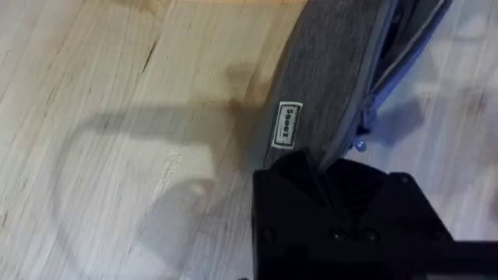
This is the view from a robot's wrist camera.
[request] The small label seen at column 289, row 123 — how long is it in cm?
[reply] 3.5
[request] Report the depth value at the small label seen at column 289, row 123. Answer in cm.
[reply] 20.0
